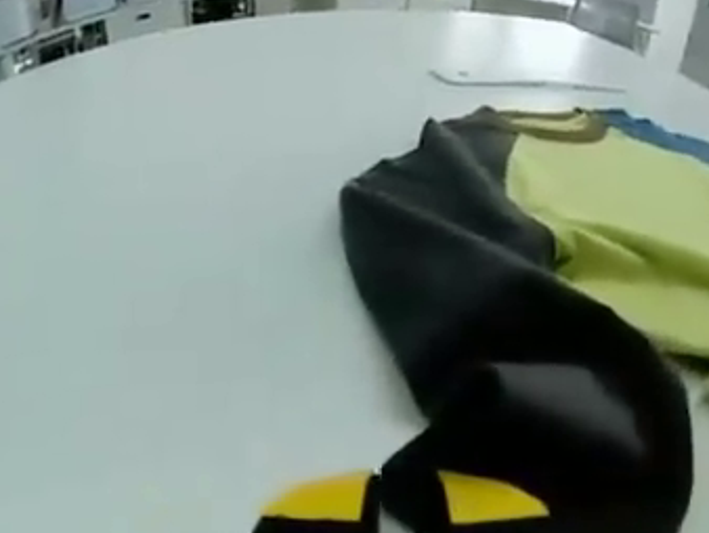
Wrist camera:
How far into the scene is pixel (x=97, y=24), counting from the camera, in centimeters?
165.9 centimeters
How far into the scene is pixel (x=705, y=477), counting from the camera, in centimeters?
11.1 centimeters
How far into the scene is pixel (x=66, y=464), counting from the camera, in centimeters?
12.2 centimeters
How far into the scene is the table seen at (x=28, y=343), counting from the camera, in centimeters?
16.4 centimeters
How far into the scene is pixel (x=582, y=305), counting from the camera, in centimeters?
13.4 centimeters
